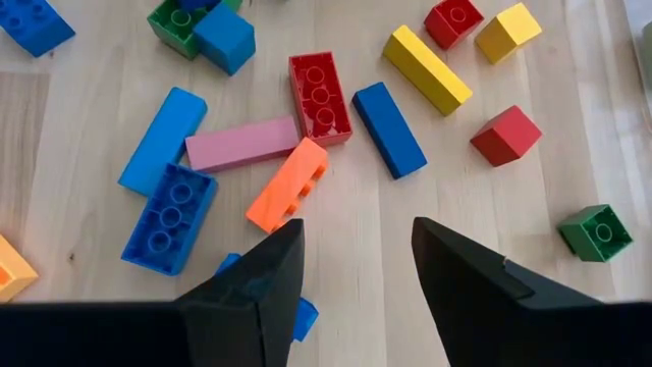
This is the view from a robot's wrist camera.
Figure out the distance from the fingertips to the pink bar located at x=225, y=149. Roughly is fine. Don't use digits.
Answer: One hundred forty-four millimetres
How much reach is still needed along the approach axis to get level with the orange block located at x=290, y=185? Roughly is fine. Don't use digits.
Answer: Ninety-eight millimetres
For alignment with the orange block located at x=290, y=185, would you move the gripper left or right?
Answer: Left
